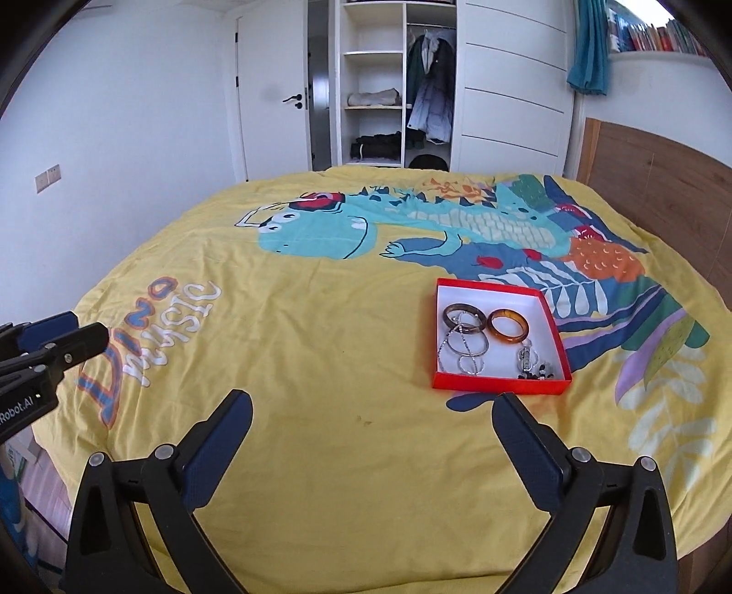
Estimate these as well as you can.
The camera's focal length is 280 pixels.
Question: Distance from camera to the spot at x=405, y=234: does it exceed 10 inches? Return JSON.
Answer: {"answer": true}

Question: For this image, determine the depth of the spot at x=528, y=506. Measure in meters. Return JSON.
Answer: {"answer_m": 0.221}

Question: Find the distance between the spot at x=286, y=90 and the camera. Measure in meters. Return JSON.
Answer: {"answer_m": 1.477}

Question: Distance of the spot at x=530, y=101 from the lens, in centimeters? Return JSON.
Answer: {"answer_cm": 108.8}

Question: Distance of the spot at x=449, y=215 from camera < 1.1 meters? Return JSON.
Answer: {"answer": true}

